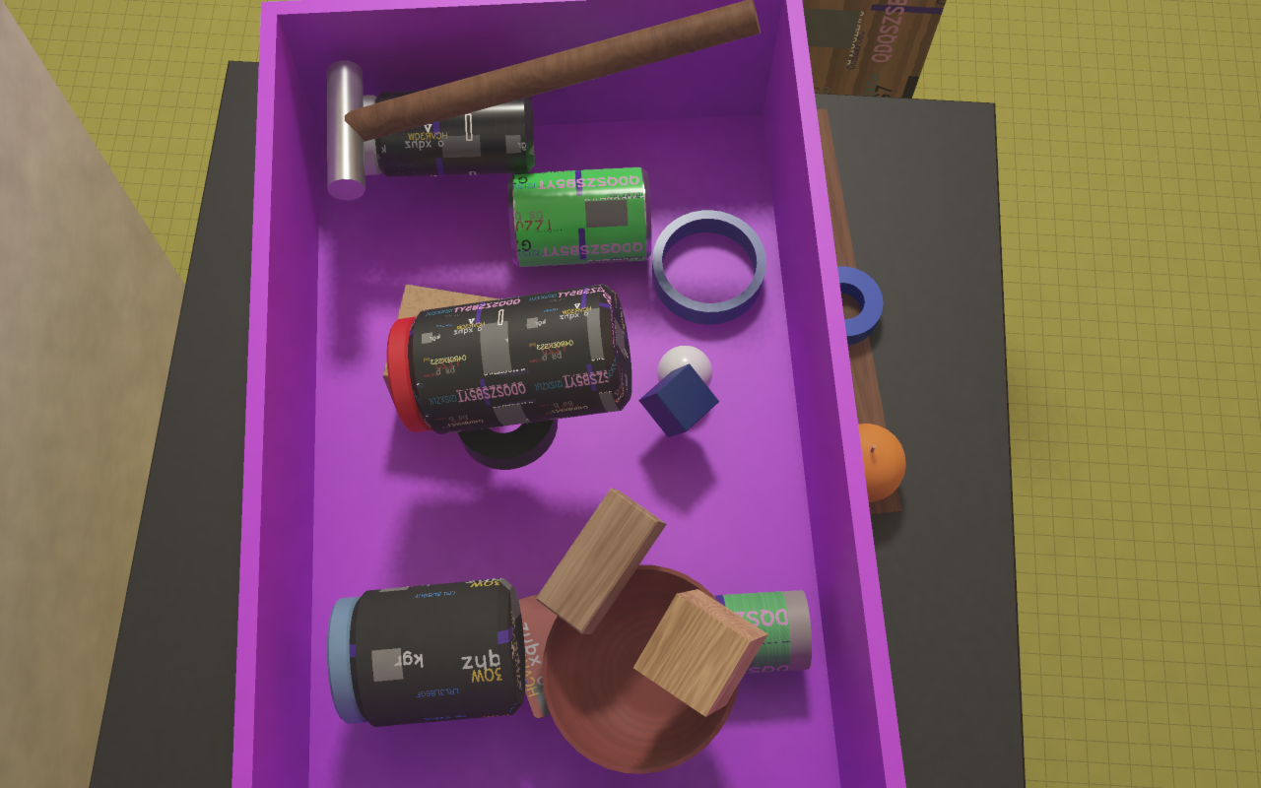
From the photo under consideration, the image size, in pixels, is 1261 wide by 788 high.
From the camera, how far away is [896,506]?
3.549ft

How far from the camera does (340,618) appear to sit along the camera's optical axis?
91.4cm

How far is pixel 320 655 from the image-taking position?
103.2 centimetres

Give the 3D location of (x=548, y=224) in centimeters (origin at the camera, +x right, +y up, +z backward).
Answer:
(-6.4, 13.1, -108.9)

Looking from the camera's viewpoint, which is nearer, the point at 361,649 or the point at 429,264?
the point at 361,649

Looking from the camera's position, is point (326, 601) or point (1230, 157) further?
point (1230, 157)

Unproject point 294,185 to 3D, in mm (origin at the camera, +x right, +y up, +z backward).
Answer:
(-255, 158, -1067)

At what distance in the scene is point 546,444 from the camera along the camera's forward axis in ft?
3.272

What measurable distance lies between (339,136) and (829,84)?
31.11 inches

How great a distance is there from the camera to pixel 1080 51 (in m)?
2.000

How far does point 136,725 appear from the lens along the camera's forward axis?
39.96 inches

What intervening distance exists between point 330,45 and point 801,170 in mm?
372

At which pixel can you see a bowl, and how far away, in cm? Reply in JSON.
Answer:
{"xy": [617, 693], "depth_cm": 97.3}

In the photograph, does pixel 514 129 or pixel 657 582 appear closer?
pixel 657 582

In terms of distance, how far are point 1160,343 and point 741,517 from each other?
985 millimetres

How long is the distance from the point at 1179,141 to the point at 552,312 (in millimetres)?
1339

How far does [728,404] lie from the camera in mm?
1108

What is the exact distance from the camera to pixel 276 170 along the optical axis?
1.005 metres
